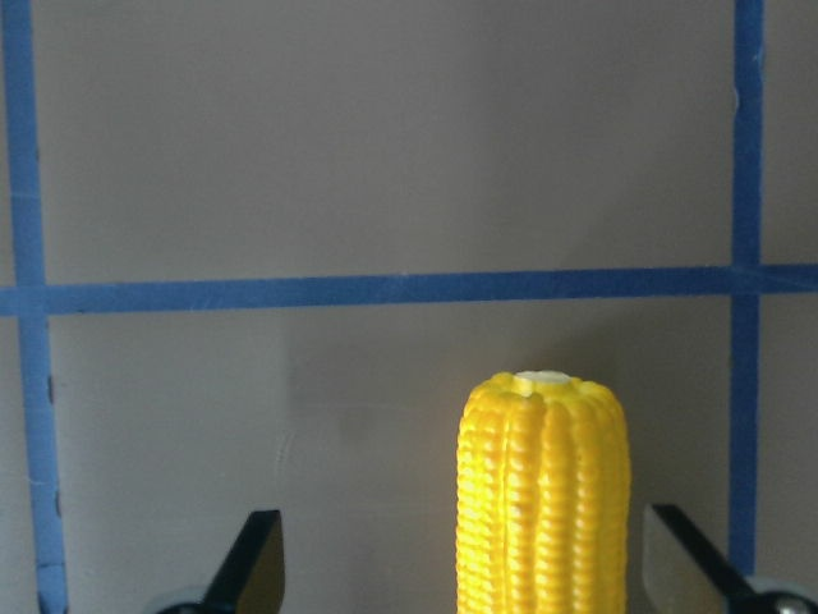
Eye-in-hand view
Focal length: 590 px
Query: What distance separates the corn from the camera?
Result: The corn appears at a camera distance of 163 mm.
Query: You're trying to reach the corn. Move left or right?
Result: Relative to my fingers, the corn is on my right.
